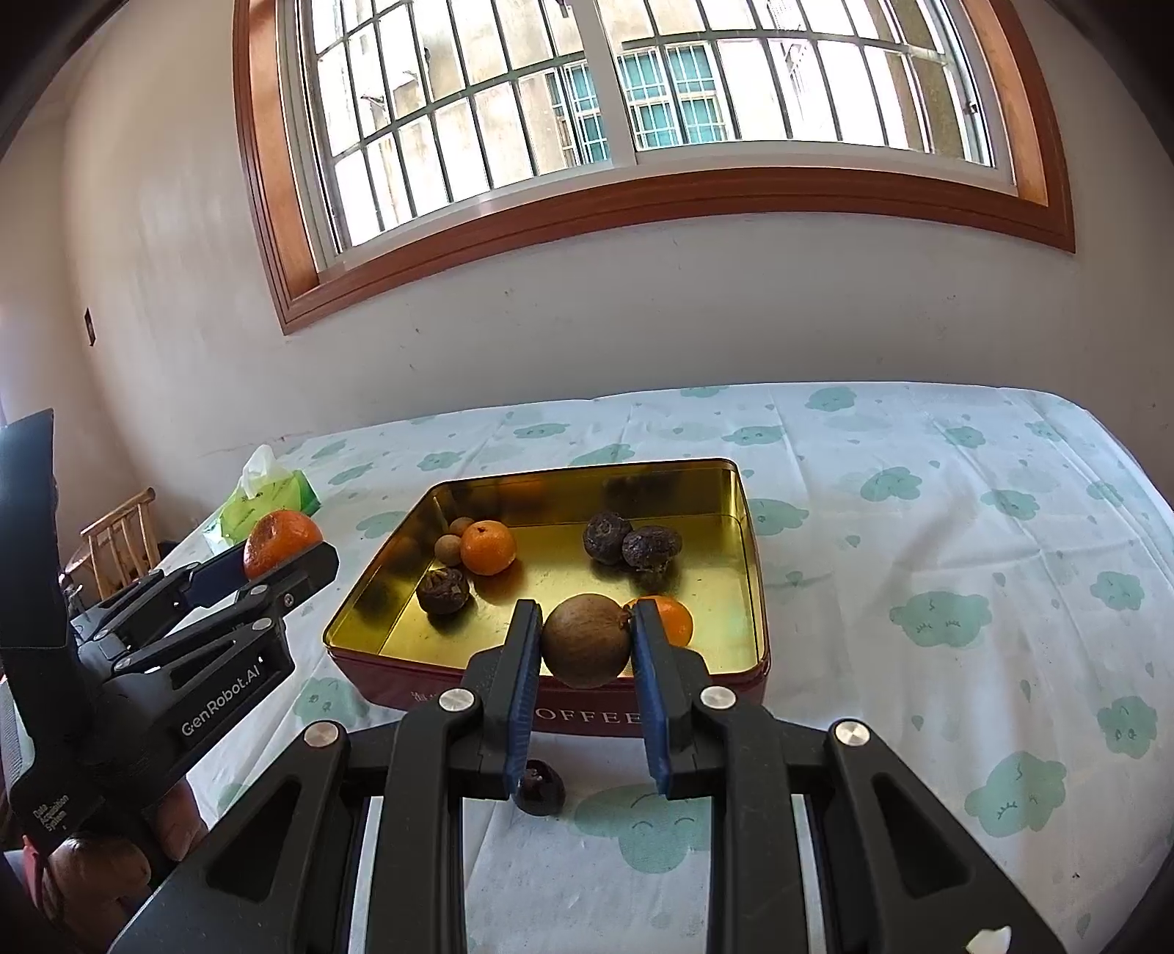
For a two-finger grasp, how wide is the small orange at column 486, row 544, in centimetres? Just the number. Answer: 4.0
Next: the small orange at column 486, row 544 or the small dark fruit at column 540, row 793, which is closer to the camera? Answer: small dark fruit
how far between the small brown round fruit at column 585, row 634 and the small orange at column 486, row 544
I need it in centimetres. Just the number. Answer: 21.4
